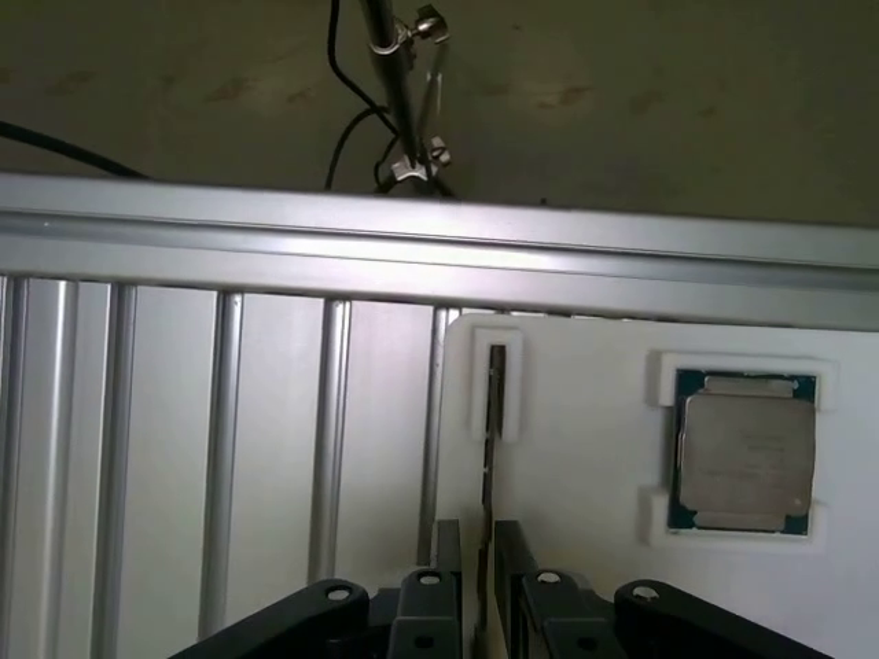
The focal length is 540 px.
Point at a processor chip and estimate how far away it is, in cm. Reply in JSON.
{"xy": [746, 451], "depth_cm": 17.1}
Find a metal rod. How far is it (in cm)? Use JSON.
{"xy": [390, 83], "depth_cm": 41.3}
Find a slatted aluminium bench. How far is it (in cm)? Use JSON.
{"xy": [179, 453], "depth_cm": 19.4}
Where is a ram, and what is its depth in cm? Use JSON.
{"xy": [486, 481], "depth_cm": 18.5}
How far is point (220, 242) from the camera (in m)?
0.196
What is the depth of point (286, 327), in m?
0.194
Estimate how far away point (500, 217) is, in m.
0.194
